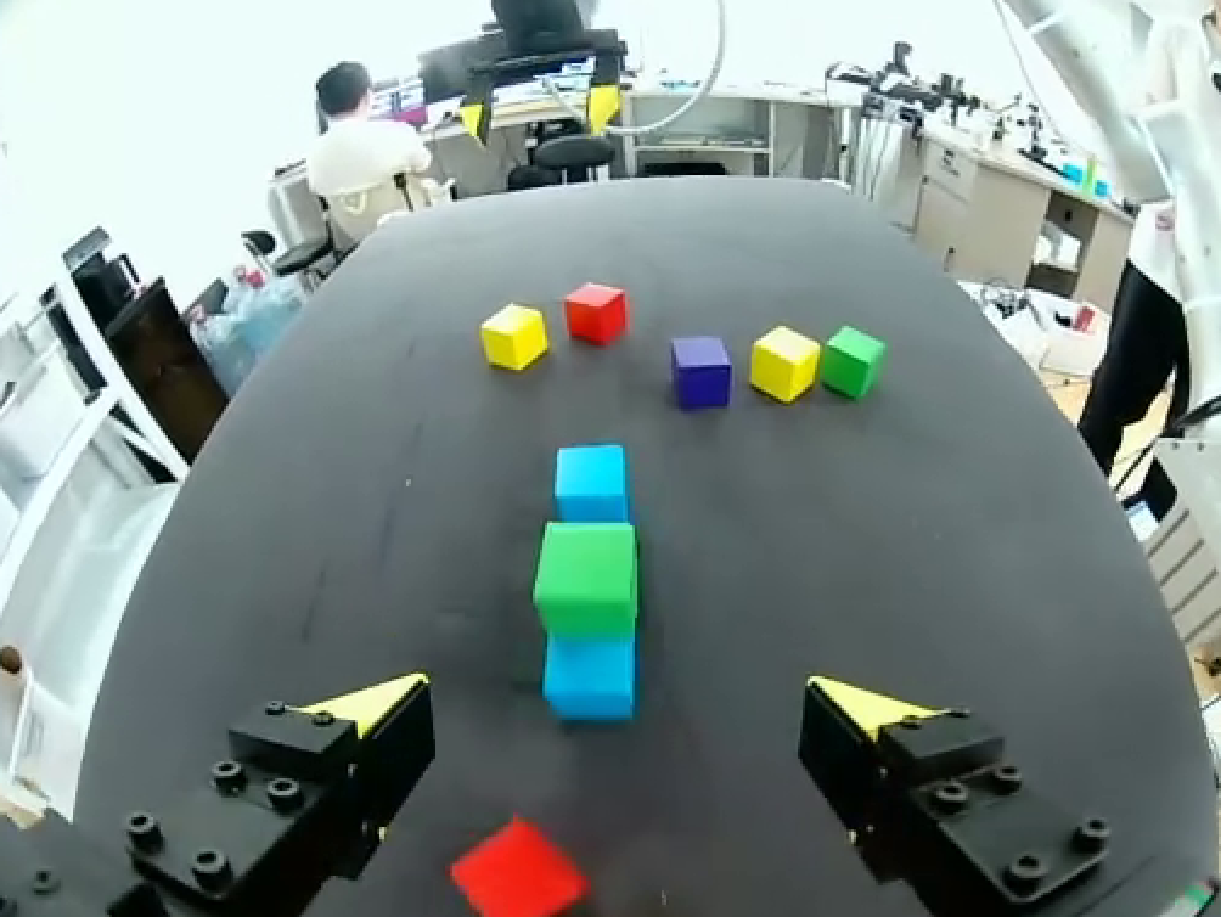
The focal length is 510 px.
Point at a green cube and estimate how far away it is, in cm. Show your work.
Position in the image: (587, 570)
Opposite edges: (584, 524), (584, 638)
Size in pixels = 638 - 524 = 114 px
Physical size ~ 3.9 cm
Distance = focal length * physical size / size in pixels = 510 * 3.9 / 114 = 17.4 cm
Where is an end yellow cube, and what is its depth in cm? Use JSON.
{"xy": [519, 329], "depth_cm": 31.5}
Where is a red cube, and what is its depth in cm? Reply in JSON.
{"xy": [511, 876], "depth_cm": 12.7}
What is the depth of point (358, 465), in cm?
29.0
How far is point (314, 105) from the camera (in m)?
2.008
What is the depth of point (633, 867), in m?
0.150
